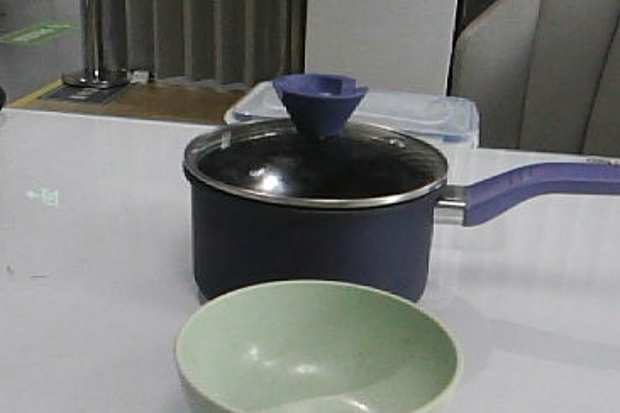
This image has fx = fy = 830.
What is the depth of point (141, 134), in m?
0.879
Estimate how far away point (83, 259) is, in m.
0.600
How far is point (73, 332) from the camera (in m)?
0.509
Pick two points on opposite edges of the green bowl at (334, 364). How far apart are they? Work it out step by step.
Real span ~ 13.1 cm
Edge pixels: (178, 336), (443, 405)
Span in the image = sqrt((443 - 178)**2 + (405 - 336)**2) = 274 px
